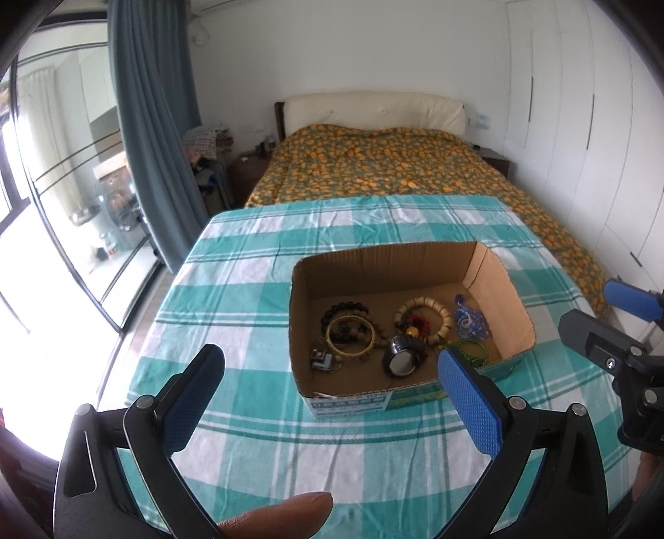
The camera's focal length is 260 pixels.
What distance is pixel <303, 438> from the camera at (centimeters)?
=> 26.1 cm
What's the camera depth reading for pixel <177, 244> (centimeters)?
=> 163.7 cm
Looking at this photo, what's the depth of pixel <365, 235> (centimeters)?
=> 55.0 cm
Pixel <465, 306> vs pixel <390, 463>: is the first one nearer the camera? Reply YES or NO.
=> NO
